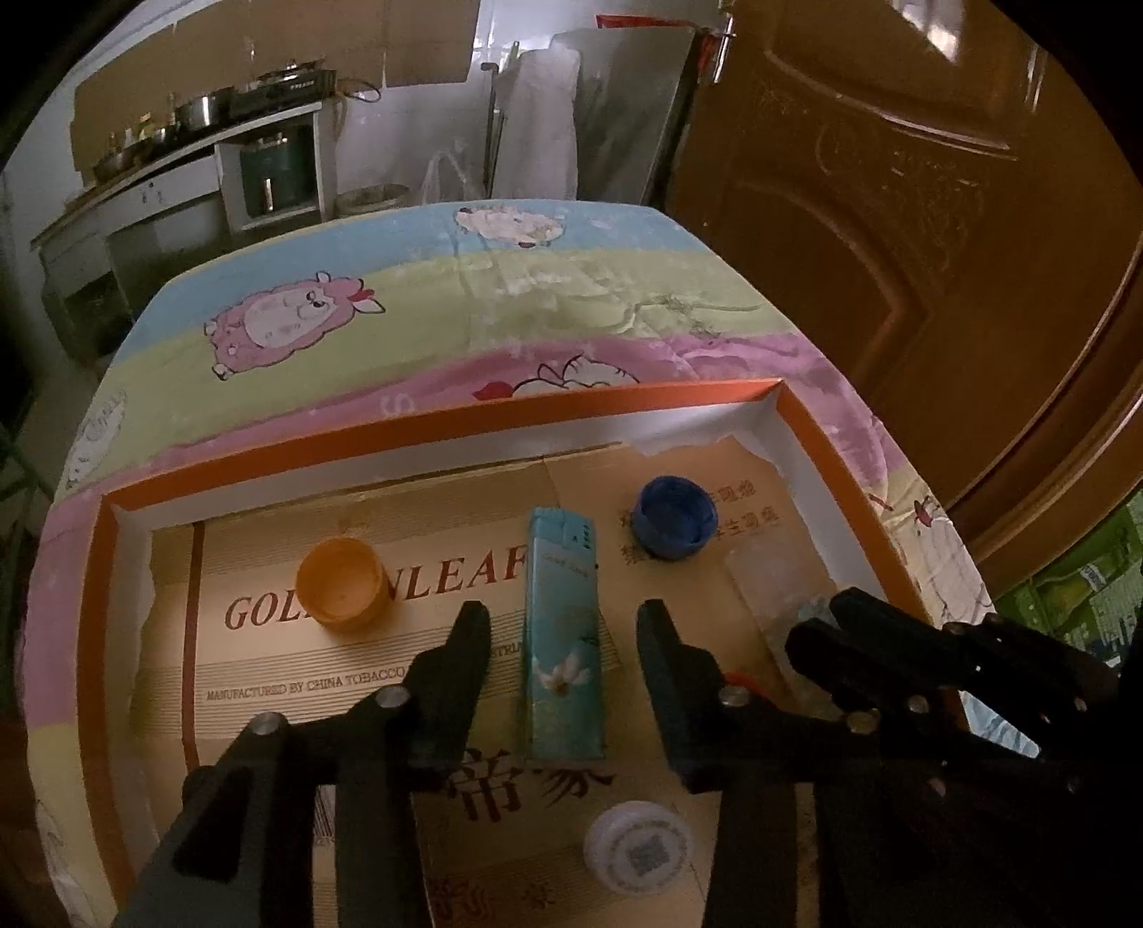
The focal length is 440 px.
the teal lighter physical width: 2.2 centimeters
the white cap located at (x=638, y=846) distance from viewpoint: 8.9 centimeters
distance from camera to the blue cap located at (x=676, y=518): 15.5 centimeters
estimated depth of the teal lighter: 11.9 centimeters
